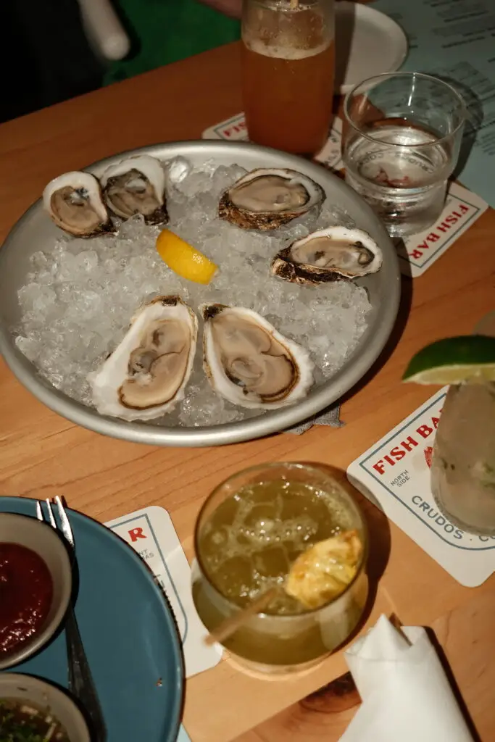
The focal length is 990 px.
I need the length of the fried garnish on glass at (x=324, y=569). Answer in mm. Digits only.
42

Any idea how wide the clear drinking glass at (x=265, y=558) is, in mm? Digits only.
83

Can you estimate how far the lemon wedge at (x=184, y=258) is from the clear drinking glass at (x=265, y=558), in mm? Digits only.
202

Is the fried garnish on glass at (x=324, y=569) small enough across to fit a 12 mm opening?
no

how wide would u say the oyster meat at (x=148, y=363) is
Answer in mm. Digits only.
45

